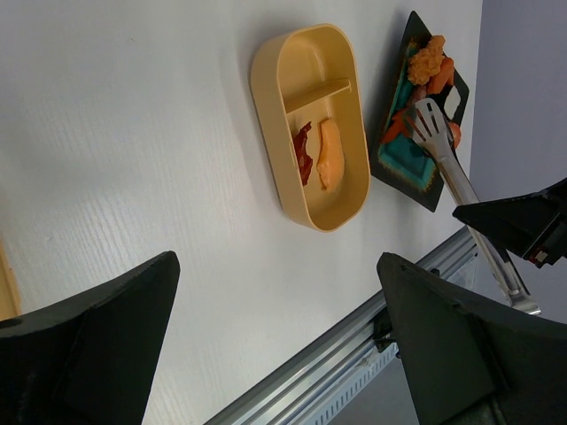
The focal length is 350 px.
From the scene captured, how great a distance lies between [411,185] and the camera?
0.492 m

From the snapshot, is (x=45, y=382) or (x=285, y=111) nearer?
(x=45, y=382)

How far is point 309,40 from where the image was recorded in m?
0.326

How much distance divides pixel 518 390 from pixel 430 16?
1.764ft

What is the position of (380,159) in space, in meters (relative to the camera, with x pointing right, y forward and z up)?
(0.120, 0.432, 0.070)

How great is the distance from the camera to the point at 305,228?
388mm

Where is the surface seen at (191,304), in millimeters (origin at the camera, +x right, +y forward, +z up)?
(-83, 308, -79)

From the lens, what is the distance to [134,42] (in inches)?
9.22

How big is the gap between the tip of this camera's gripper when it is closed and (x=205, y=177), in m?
0.165

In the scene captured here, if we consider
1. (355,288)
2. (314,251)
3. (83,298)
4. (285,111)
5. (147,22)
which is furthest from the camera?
(355,288)

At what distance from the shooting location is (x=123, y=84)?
235 mm

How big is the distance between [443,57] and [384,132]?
0.130 metres

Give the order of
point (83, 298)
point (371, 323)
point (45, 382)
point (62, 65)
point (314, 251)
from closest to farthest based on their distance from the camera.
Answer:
point (45, 382) → point (83, 298) → point (62, 65) → point (314, 251) → point (371, 323)

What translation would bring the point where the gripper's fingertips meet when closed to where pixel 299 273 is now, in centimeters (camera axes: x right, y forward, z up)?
(1.9, 24.8, -4.7)

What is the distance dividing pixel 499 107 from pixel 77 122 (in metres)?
0.730

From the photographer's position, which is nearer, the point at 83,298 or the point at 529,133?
the point at 83,298

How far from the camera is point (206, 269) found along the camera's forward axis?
0.312m

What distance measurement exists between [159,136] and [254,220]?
0.395 ft

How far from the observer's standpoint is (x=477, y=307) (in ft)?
0.280

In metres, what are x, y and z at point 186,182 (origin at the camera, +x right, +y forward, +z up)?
(-0.080, 0.282, 0.027)

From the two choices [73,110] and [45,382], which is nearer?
[45,382]

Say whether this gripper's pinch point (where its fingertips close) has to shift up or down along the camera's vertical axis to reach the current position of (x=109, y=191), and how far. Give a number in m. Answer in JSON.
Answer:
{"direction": "up", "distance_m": 0.036}

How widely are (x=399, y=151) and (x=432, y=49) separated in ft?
0.432

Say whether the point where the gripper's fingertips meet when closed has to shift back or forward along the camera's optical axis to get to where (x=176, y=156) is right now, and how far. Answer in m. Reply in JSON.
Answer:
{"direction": "forward", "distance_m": 0.122}

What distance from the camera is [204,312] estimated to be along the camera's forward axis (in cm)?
31.9

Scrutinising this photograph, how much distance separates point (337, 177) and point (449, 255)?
420 mm

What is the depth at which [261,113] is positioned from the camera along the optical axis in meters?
0.305
